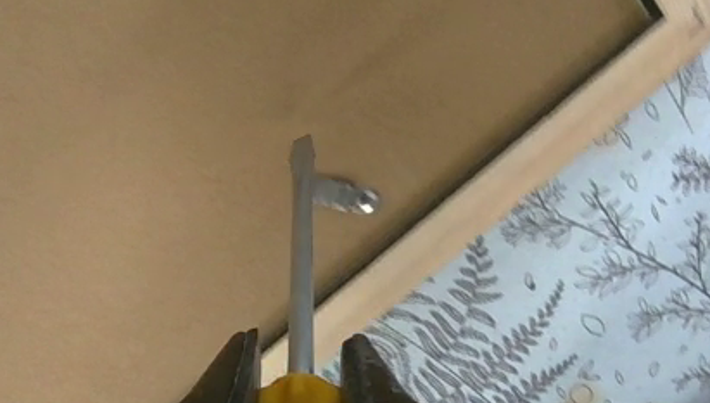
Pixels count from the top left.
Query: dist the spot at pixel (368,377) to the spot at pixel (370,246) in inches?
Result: About 5.0 in.
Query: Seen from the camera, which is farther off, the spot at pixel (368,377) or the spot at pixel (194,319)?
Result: The spot at pixel (194,319).
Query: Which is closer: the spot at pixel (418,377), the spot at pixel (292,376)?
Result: The spot at pixel (292,376).
